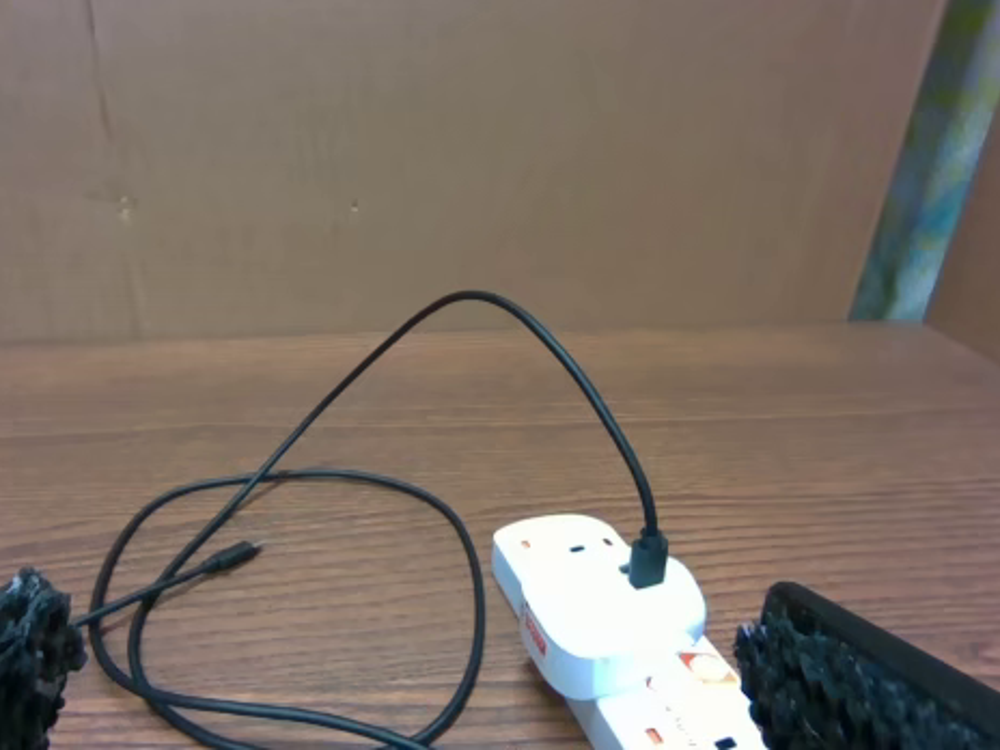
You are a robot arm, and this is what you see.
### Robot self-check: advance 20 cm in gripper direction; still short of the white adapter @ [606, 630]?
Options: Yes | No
No

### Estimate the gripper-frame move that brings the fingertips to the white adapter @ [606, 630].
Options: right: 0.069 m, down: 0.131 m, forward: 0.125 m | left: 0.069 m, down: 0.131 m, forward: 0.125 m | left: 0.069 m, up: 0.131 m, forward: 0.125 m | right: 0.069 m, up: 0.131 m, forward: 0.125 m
right: 0.069 m, down: 0.131 m, forward: 0.125 m

